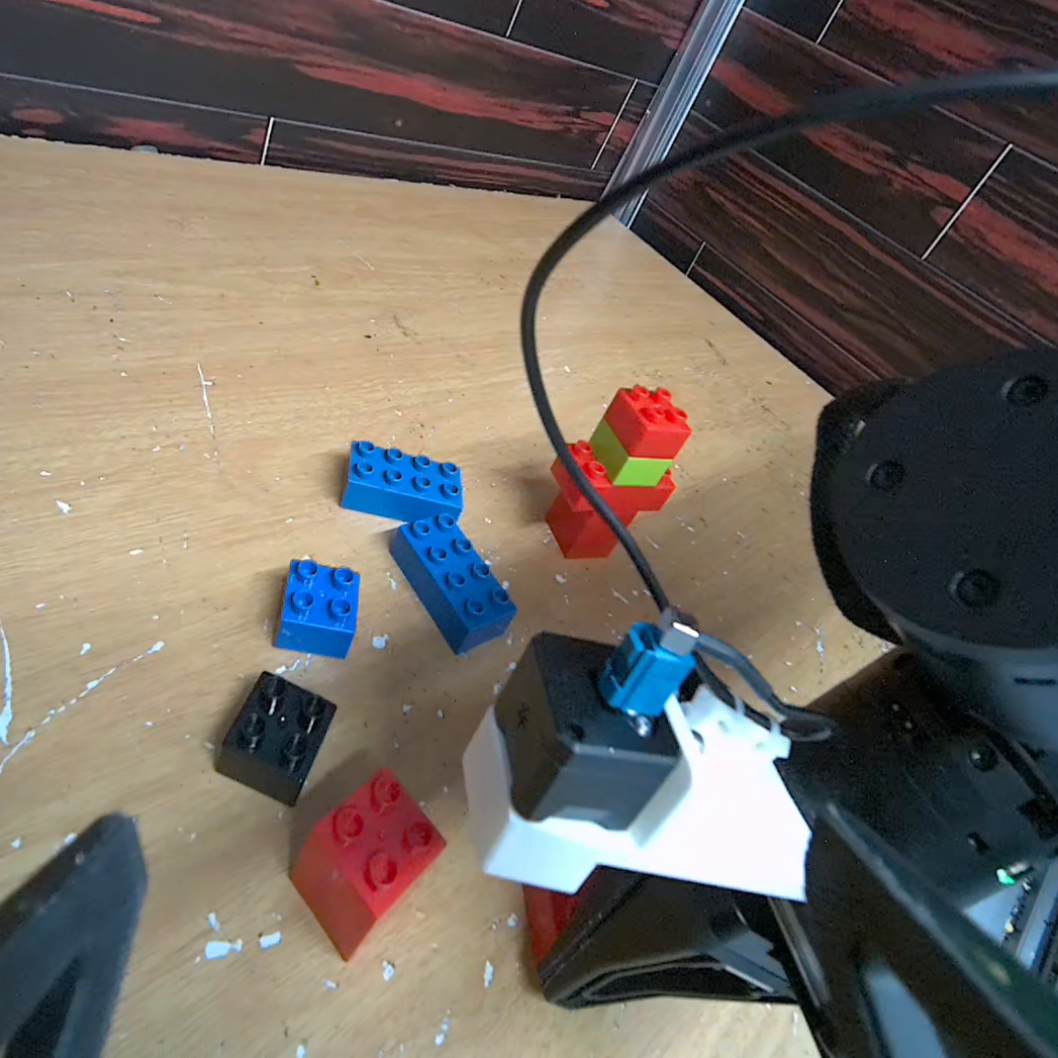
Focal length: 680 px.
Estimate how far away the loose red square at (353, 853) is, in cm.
19.6
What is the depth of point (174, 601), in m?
0.28
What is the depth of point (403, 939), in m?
0.23
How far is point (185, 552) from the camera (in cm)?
30.3
